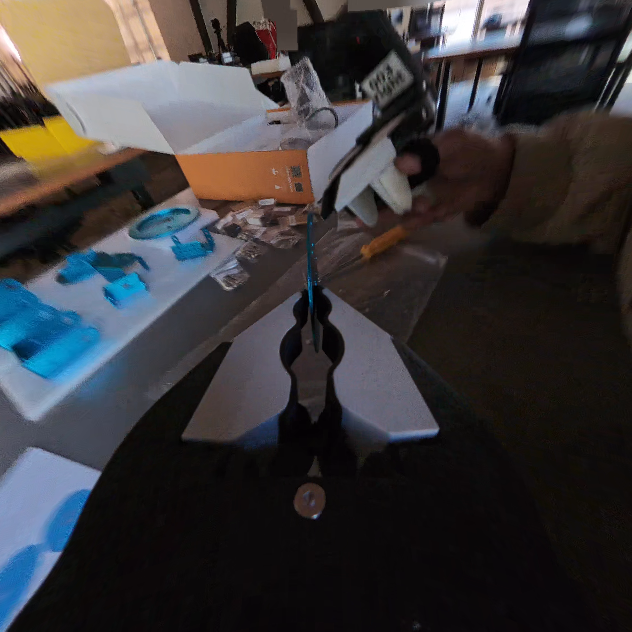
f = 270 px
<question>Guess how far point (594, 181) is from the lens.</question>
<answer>24 cm</answer>
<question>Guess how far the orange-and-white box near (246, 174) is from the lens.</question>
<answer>47 cm</answer>
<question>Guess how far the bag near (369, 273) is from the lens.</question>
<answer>32 cm</answer>
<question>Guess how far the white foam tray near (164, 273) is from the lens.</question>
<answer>38 cm</answer>
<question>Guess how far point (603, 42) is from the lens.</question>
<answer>134 cm</answer>
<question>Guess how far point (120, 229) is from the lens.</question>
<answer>51 cm</answer>
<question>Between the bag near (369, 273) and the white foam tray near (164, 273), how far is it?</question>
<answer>29 cm</answer>
